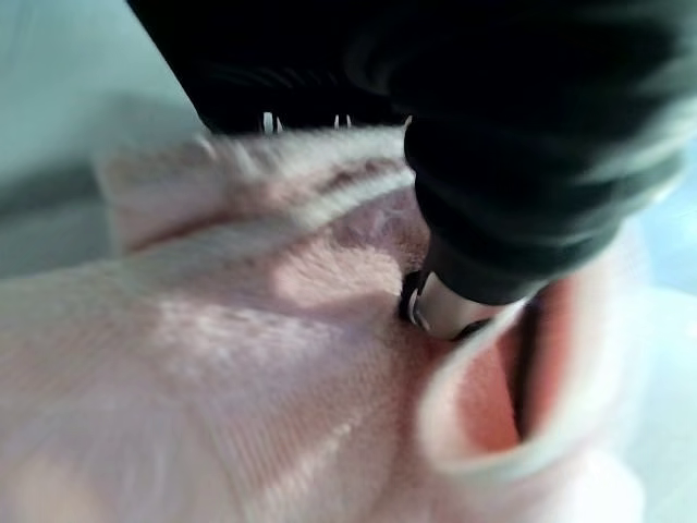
Q: How far away does the spot at pixel (139,89) sit from the point where this was shot? No need to be exact.
A: 15cm
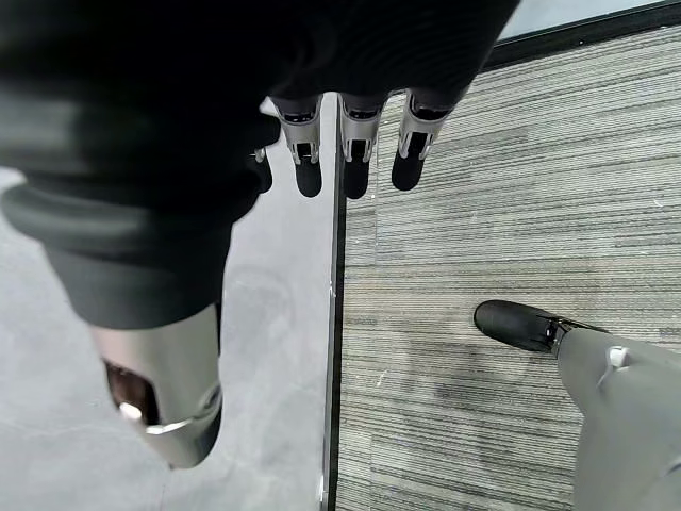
Q: How far away does the spot at pixel (334,457) sit from the point where this was shot? No need to be exact.
A: 67cm
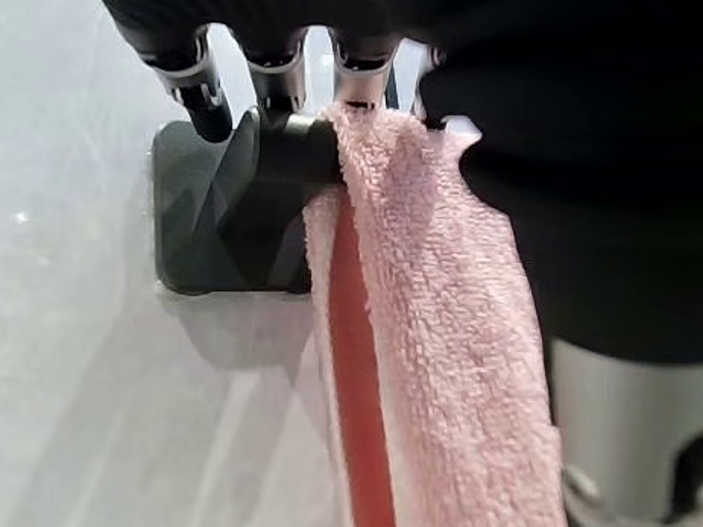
Q: How far away does the spot at pixel (148,459) sit from the point where this was shot? No need to be exact.
A: 18cm
